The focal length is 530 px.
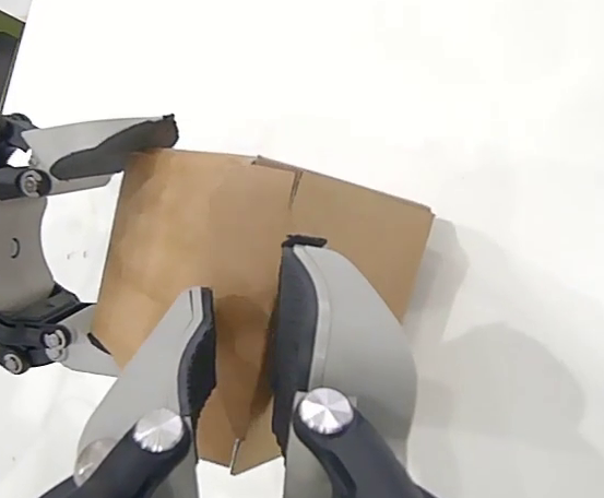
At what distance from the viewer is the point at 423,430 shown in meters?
0.194

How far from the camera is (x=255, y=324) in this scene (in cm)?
13.9

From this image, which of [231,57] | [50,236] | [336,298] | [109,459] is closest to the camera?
[109,459]

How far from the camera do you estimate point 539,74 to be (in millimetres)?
191

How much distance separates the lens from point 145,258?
0.171 meters

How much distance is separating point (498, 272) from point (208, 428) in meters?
0.114

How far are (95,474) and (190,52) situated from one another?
0.948 ft

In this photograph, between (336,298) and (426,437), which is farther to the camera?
(426,437)

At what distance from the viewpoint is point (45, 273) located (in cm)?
21.7

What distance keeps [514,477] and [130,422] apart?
140 millimetres

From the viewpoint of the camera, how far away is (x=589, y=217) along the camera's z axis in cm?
17.3

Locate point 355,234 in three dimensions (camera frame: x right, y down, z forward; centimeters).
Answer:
(1.4, -0.4, 15.9)

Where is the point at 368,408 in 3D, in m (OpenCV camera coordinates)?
(0.012, 0.031, 0.099)

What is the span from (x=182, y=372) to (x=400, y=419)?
0.043m

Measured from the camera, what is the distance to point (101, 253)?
0.348m

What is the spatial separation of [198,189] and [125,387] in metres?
0.073

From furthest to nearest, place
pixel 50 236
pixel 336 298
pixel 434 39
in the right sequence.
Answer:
pixel 50 236
pixel 434 39
pixel 336 298

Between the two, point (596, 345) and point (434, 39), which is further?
point (434, 39)

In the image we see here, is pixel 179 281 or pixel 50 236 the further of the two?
pixel 50 236

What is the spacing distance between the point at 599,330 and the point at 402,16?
148 mm

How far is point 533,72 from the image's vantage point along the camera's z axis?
0.193 metres

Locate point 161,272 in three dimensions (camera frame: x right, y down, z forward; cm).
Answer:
(-4.6, 0.8, 16.2)

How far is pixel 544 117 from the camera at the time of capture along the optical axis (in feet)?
0.615
